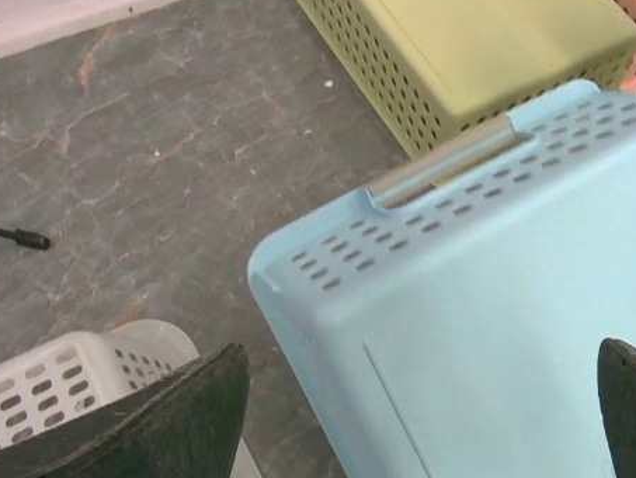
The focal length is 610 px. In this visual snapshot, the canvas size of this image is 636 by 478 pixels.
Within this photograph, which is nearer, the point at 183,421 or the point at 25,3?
the point at 183,421

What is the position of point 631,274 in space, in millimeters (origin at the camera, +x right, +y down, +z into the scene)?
(128, 14, 232)

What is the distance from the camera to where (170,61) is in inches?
22.56

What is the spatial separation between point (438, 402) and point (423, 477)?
0.03m

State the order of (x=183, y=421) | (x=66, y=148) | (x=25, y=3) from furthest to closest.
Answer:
(x=25, y=3) > (x=66, y=148) > (x=183, y=421)

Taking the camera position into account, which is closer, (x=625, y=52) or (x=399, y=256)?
(x=399, y=256)

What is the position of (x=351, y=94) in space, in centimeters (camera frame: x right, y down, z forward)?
(3.2, -12.7, 54.9)

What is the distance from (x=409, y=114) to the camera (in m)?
0.49

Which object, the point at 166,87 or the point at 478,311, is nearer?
the point at 478,311

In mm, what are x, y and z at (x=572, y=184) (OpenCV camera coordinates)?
(96, -21, 219)

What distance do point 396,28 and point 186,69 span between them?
198 mm

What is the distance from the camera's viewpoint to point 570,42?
46.2 centimetres

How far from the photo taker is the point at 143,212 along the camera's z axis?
0.50m

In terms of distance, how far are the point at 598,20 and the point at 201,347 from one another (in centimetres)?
40.1

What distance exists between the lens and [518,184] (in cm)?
22.6

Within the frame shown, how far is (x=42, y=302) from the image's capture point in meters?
0.47

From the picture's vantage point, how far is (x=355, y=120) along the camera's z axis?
536 millimetres

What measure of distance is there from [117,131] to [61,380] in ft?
0.85

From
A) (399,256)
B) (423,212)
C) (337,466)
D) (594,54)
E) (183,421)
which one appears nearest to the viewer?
(183,421)

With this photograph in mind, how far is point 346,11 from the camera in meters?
0.52

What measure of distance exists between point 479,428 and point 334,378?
61 mm

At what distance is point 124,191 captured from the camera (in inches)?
20.17

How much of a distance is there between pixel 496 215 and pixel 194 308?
0.30 meters
